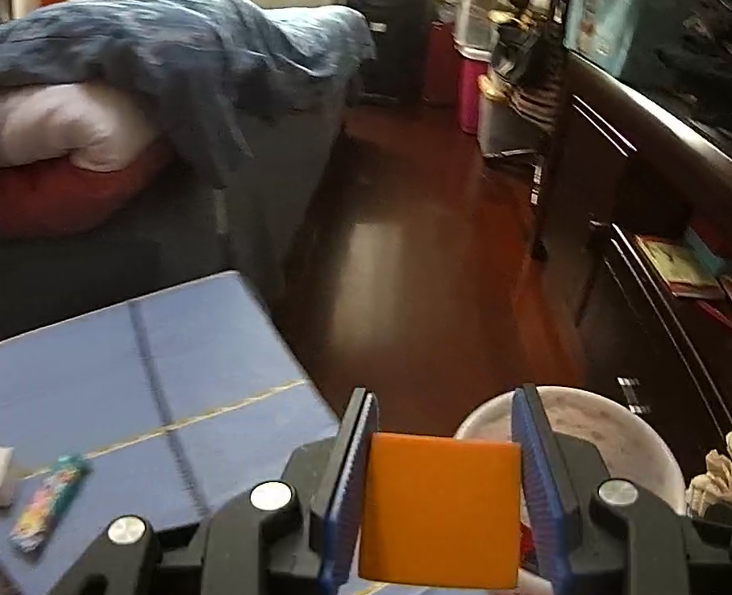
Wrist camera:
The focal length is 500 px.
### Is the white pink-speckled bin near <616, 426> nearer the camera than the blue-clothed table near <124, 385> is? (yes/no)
No

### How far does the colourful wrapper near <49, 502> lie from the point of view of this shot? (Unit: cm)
24.0 centimeters

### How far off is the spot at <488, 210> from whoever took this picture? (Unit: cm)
166.8 centimeters

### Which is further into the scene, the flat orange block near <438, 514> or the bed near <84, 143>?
The bed

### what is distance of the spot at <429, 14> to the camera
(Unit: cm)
232.3 centimeters

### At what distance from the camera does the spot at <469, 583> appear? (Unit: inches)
3.3 inches

